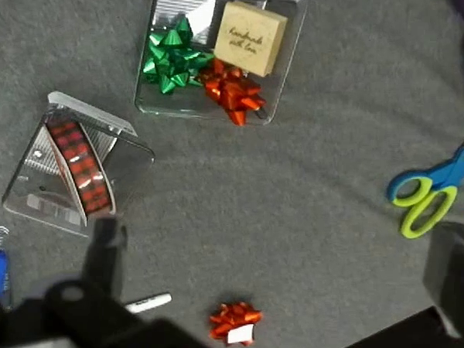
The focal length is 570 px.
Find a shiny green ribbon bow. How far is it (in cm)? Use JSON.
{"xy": [174, 58], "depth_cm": 50.8}
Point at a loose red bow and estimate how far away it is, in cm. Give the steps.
Position in the image: (235, 322)
Endpoints: (210, 314), (253, 329)
Size in the image = sqrt((253 - 210)^2 + (329 - 314)^2) = 46 px
True size ≈ 5.4 cm
Depth = focal length * true size / size in the image = 570 * 5.4 / 46 = 66.9 cm
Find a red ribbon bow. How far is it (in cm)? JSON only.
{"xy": [233, 89], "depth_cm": 49.4}
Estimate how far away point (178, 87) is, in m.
0.54
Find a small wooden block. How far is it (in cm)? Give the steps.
Position in the image: (250, 38)
Endpoints: (218, 29), (280, 48)
Size in the image = sqrt((280 - 218)^2 + (48 - 29)^2) = 65 px
True size ≈ 5.8 cm
Depth = focal length * true size / size in the image = 570 * 5.8 / 65 = 50.9 cm
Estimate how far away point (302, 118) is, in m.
0.59
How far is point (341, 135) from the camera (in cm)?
60.7
